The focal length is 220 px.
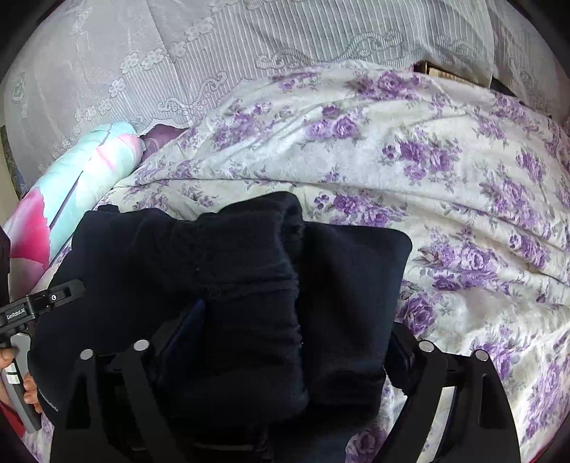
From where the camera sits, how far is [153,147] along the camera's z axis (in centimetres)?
35.2

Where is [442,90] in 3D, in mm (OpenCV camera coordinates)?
(152, -148, 132)

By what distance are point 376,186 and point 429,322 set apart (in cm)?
9.1

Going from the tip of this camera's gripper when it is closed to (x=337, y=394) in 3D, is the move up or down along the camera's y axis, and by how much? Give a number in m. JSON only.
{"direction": "down", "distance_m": 0.020}

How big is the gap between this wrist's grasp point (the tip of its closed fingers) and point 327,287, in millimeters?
51

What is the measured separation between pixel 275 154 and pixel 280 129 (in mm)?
27

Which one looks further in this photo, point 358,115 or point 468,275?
point 358,115

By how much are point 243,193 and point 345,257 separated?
0.371 ft

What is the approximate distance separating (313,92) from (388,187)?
120mm

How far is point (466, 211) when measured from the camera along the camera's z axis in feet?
0.360

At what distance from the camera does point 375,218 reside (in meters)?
0.131

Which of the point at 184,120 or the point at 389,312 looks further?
the point at 184,120

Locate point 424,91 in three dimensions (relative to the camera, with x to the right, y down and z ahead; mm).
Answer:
(129, -141, 138)

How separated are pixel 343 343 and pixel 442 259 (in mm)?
84

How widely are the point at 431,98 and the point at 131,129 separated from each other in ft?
1.544

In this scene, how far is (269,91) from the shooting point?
19.4cm

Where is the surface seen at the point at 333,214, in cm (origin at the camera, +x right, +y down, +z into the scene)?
(3.1, -1.8, 14.1)

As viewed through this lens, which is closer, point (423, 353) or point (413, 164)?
point (423, 353)

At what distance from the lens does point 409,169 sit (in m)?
0.128

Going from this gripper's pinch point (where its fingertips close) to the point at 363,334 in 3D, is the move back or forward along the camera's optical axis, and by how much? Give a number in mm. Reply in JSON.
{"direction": "back", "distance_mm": 56}

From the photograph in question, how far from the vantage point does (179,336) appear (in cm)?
7.6

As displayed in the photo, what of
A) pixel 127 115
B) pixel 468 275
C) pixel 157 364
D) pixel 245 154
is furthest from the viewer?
pixel 127 115

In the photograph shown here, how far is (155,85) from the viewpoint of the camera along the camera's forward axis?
10.14 inches

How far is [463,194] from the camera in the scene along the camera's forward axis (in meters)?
0.112

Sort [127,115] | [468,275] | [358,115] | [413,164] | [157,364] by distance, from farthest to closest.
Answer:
[127,115]
[358,115]
[413,164]
[468,275]
[157,364]

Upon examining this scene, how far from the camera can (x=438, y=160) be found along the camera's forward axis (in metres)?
0.123

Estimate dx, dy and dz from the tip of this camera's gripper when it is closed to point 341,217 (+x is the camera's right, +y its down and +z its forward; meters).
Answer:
(0.034, -0.053, 0.009)
